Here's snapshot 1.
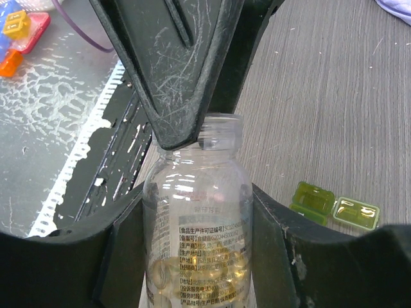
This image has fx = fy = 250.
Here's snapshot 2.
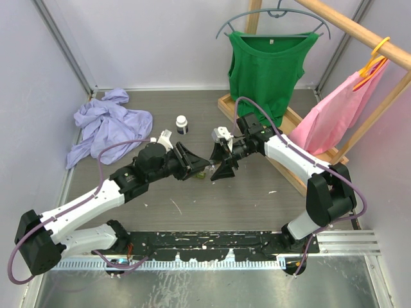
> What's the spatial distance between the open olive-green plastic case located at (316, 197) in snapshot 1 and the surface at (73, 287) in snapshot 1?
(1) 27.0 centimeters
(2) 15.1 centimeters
(1)
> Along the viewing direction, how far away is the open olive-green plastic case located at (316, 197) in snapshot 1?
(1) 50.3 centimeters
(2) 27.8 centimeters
(2)
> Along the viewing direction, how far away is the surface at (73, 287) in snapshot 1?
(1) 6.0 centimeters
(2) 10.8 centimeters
(1)
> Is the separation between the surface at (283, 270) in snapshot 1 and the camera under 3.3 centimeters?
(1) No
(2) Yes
(1)
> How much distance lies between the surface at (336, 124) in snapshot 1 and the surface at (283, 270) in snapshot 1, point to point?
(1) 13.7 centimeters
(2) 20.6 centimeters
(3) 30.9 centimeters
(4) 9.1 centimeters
(3)
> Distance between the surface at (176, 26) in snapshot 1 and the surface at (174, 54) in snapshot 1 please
1.0 centimeters
